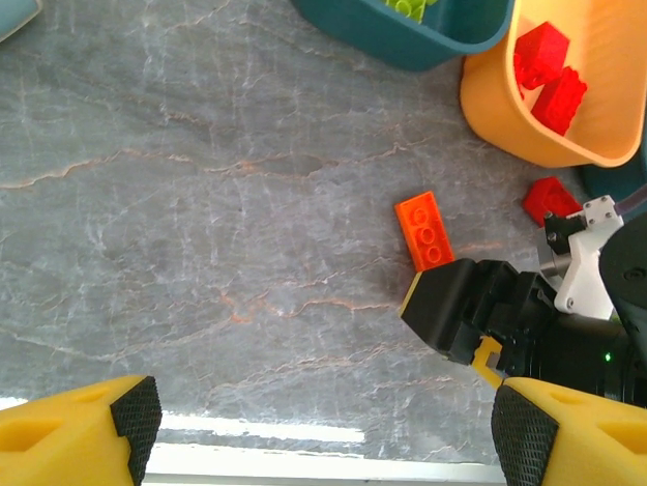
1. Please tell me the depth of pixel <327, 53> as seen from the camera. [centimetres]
30.2 centimetres
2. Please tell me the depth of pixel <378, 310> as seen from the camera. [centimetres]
31.3 centimetres
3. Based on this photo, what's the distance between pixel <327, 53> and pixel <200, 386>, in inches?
9.9 inches
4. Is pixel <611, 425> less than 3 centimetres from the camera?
no
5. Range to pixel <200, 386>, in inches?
10.2 inches
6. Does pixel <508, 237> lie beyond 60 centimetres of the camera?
no
